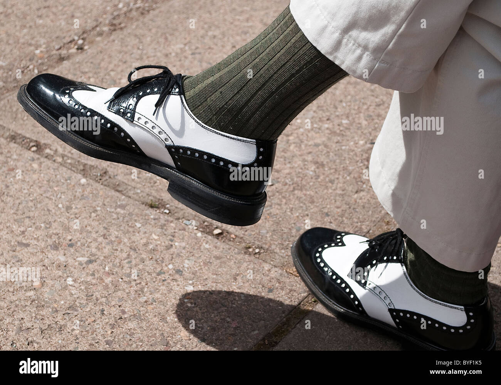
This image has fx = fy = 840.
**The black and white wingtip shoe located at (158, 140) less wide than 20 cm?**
Yes

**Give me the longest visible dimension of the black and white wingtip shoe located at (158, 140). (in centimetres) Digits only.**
28.4

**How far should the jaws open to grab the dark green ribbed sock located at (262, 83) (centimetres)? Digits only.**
9.4

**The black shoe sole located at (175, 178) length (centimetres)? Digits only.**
29.6

